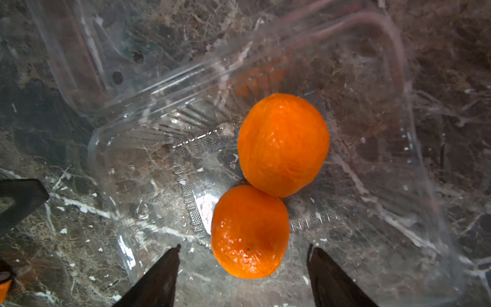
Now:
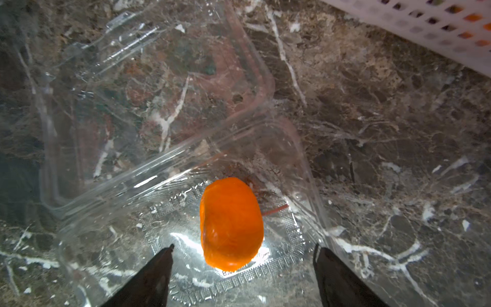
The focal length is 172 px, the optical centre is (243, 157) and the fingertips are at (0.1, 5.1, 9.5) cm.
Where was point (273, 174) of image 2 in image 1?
[343, 146]
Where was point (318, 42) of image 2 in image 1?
out of view
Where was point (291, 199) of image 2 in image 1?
[359, 178]
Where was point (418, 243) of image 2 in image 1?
out of view
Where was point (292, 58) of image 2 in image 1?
[394, 6]
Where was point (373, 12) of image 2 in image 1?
out of view
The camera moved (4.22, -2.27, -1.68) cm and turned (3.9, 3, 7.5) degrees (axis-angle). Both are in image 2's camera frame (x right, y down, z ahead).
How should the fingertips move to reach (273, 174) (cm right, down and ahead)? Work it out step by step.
Same point in image 1: (343, 146)
Lens distortion: small
With the camera's turn undone = (343, 146) rotated by (-3.9, -3, -7.5) degrees = (329, 146)
Disparity in x = 329 - 273 = 56 px
Pixels from centre = 329 - 243 = 86 px
Depth = (focal length · move right - pixels from centre · move ahead) / disparity = (172 · 4.22 - 86 · (-1.68)) / 56 = (725.84 - (-144.48)) / 56 = 870.32 / 56 = 15.5 cm
Right of the camera = (x - centre x) · depth / focal length = (273 - 243) · 15.5 / 172 = 2.7 cm
Down from the camera = (y - centre y) · depth / focal length = (174 - 157) · 15.5 / 172 = 1.5 cm
From the fingertips = (right, down, depth) - fingertips = (2.7, 1.5, 15.5) - (0.1, 5.1, 9.5) = (2.6, -3.6, 6.0) cm
If I closed now, would that point be between the fingertips? no
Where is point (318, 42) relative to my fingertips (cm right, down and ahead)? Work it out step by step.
Same point in image 1: out of view, so can't triangulate
Depth by eye ≈ 14.5 cm
Right of the camera ≈ 6.4 cm
Down from the camera ≈ -9.1 cm
From the fingertips = (right, down, depth) - fingertips = (6.4, -9.1, 14.5) - (0.1, 5.1, 9.5) = (6.3, -14.2, 5.0) cm
If I closed now, would that point be between the fingertips? no
